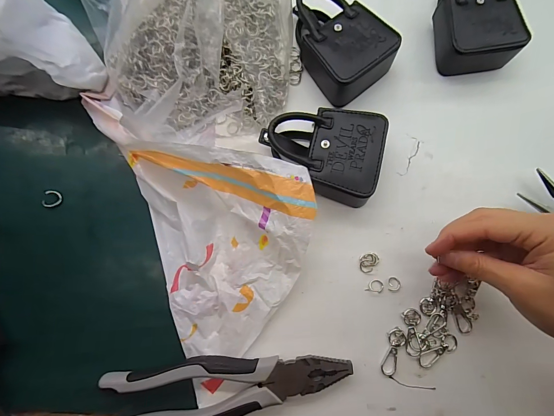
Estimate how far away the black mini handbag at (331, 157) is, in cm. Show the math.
Edges: (259, 141), (385, 141)
Actual size ≈ 11.3 cm
Apparent size = 385 - 259 = 126 px
Focal length ≈ 300 px
Distance = focal length × actual size / apparent size = 300 × 11.3 / 126 = 26.9 cm
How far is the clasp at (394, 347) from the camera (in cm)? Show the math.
Edges: (399, 327), (388, 377)
Actual size ≈ 4.5 cm
Apparent size = √((399 - 388)² + (377 - 327)²) = 51 px
Distance = focal length × actual size / apparent size = 300 × 4.5 / 51 = 26.5 cm
